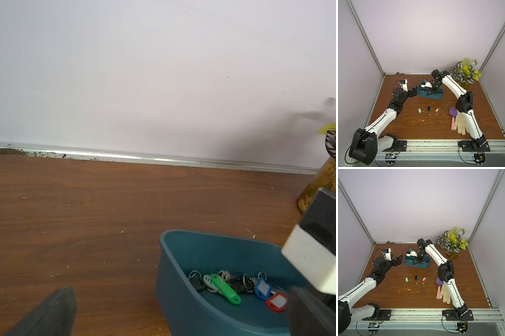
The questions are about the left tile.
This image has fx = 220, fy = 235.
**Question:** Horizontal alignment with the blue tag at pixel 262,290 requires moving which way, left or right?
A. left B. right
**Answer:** B

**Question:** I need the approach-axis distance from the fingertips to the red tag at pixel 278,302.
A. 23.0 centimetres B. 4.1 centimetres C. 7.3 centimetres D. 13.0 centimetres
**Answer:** D

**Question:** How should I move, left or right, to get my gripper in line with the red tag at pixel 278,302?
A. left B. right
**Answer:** B

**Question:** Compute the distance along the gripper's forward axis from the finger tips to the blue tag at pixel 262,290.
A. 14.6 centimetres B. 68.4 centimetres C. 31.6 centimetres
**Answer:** A

